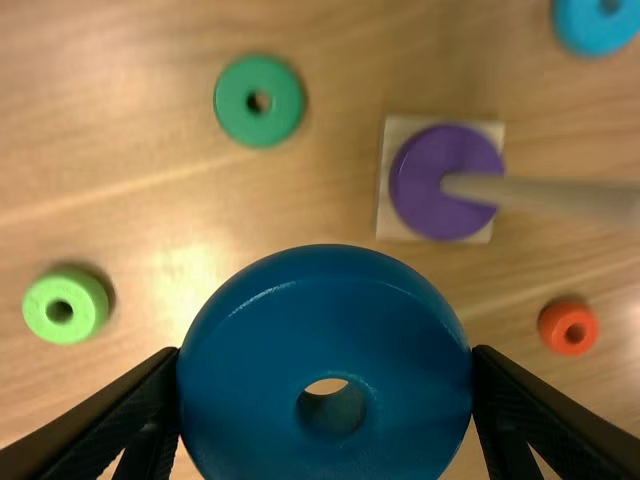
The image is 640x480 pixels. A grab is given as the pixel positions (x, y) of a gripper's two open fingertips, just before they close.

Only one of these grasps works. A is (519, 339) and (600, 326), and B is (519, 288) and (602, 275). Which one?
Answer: A

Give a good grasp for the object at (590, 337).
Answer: [[538, 355], [583, 290]]

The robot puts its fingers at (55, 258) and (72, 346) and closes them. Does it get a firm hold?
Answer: Yes

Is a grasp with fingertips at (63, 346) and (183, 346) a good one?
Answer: No

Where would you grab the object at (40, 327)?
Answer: [[39, 261], [107, 341]]

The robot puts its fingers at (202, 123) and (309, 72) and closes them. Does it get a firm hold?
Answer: Yes

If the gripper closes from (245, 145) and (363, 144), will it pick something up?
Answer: No

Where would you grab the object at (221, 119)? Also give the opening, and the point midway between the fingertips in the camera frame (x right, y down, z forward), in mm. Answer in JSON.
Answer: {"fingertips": [[206, 130], [313, 81]], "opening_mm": 79, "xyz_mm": [-43, -89, 263]}

